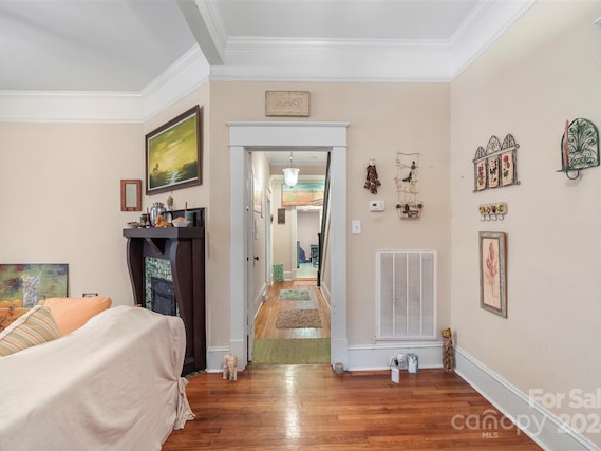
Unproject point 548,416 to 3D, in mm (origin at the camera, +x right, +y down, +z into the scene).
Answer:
(1364, 1052, 1551)

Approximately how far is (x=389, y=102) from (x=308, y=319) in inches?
108

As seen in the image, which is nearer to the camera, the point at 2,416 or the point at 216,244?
the point at 2,416

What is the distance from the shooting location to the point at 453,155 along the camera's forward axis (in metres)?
2.45

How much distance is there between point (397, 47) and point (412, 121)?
657 millimetres

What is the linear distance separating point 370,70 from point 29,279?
4278mm

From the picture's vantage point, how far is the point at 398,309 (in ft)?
8.13

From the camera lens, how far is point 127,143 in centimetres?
325

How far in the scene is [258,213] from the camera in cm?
431

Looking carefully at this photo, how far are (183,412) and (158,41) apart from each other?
112 inches

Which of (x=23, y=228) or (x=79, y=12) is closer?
(x=79, y=12)

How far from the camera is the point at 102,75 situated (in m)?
2.88

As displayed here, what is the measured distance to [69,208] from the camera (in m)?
3.24

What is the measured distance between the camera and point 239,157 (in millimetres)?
2434

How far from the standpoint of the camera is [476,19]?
2086mm

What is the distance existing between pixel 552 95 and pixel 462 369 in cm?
204

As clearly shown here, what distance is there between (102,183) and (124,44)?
5.09 ft

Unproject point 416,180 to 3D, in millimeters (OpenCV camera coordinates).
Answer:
(1024, -400, 2487)

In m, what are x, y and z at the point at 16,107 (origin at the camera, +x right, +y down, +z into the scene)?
(-3.24, -1.35, 3.20)

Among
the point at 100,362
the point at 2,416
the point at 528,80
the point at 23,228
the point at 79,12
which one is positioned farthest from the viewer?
the point at 23,228

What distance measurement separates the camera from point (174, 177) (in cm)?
280

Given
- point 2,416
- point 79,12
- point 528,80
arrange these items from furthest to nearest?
1. point 79,12
2. point 528,80
3. point 2,416

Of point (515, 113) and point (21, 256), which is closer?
point (515, 113)
